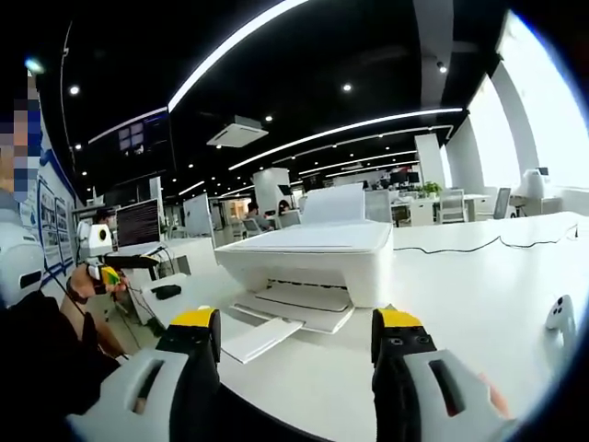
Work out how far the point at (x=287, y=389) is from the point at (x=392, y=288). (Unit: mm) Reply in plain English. The vector from the point at (x=287, y=389) to the point at (x=392, y=288) has a length of 341 millimetres.
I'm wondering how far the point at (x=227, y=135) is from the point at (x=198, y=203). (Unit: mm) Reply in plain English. The point at (x=198, y=203) and the point at (x=227, y=135) sit about 1498 millimetres from each other.
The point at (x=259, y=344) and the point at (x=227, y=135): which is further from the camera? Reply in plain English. Comparing how far the point at (x=259, y=344) and the point at (x=227, y=135) are from the camera, the farther is the point at (x=227, y=135).
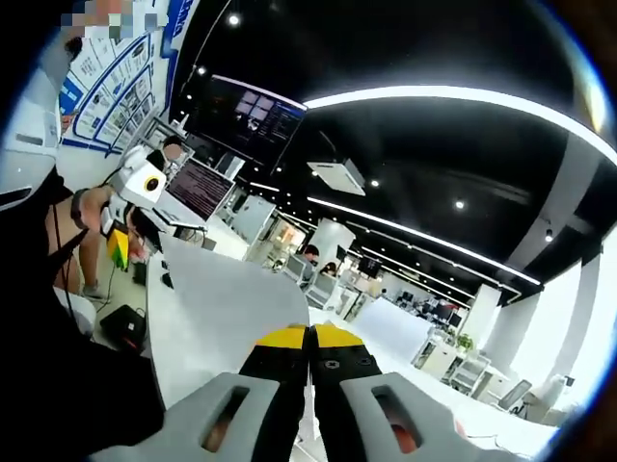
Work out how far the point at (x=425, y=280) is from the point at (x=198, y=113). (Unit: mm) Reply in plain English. The vector from the point at (x=425, y=280) to the point at (x=198, y=113) has a length of 5612 millimetres.
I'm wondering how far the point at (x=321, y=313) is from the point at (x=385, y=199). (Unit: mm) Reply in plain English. The point at (x=385, y=199) and the point at (x=321, y=313) sit about 3975 millimetres from each other.
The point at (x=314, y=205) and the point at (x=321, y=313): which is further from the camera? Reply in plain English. Comparing how far the point at (x=314, y=205) and the point at (x=321, y=313) are from the camera, the farther is the point at (x=314, y=205).
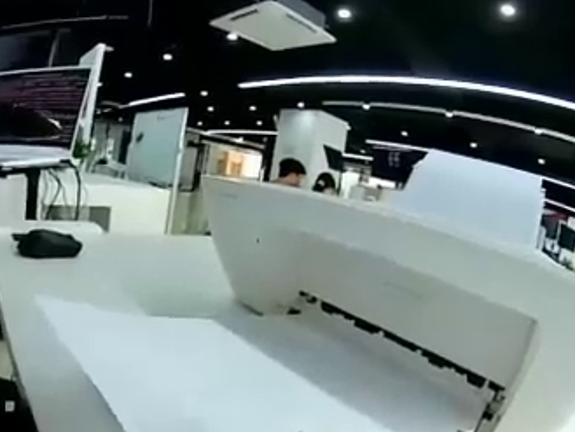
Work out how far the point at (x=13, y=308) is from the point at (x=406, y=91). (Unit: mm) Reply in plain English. The vector from the point at (x=13, y=308) to the point at (x=406, y=91) has a length of 5383 millimetres.
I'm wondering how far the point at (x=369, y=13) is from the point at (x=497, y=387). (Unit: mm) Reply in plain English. The point at (x=497, y=387) and the point at (x=369, y=13) sit about 3862 millimetres from each other.
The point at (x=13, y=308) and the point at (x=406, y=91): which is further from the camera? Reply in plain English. Comparing how far the point at (x=13, y=308) and the point at (x=406, y=91) are from the camera, the farther is the point at (x=406, y=91).
